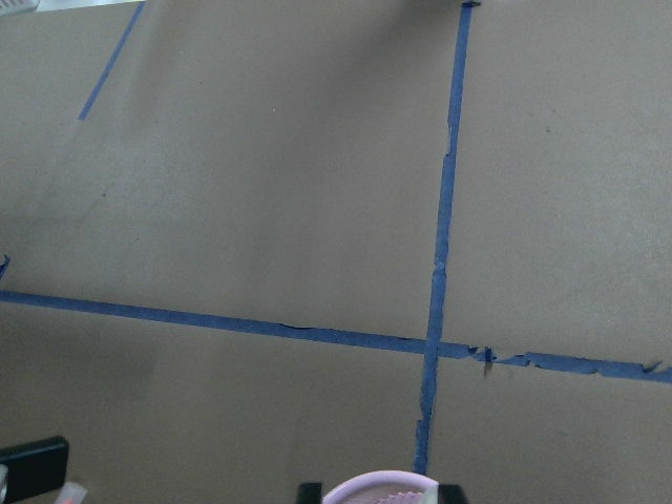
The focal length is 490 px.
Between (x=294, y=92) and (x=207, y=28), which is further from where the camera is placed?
(x=207, y=28)

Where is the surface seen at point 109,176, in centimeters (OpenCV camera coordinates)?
(-22.4, -7.2, 47.7)

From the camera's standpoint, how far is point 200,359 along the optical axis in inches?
14.32

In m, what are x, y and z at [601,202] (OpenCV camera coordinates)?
(0.189, -0.035, 0.348)

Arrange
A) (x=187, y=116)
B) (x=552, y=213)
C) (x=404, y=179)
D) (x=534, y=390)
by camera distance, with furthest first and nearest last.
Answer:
(x=187, y=116) → (x=404, y=179) → (x=552, y=213) → (x=534, y=390)

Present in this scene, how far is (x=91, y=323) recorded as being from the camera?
401mm

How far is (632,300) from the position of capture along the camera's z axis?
0.31 m

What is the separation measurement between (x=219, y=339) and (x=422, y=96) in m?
0.27

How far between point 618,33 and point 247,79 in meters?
0.34

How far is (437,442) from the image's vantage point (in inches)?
11.83

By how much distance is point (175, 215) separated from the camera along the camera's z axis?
1.425 ft

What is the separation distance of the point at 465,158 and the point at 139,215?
29.3 cm

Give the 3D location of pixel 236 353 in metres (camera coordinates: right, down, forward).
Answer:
(-0.074, 0.076, 0.359)

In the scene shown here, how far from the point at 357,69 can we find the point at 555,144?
19.7cm

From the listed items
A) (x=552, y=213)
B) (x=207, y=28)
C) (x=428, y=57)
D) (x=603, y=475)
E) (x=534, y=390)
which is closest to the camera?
(x=603, y=475)

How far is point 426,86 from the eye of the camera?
435mm

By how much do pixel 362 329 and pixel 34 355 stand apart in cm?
27.6

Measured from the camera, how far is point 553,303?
1.059ft

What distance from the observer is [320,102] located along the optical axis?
0.46 meters

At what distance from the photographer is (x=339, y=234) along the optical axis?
38.5cm

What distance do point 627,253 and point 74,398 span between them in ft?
1.37

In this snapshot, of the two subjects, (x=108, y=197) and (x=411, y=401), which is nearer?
(x=411, y=401)
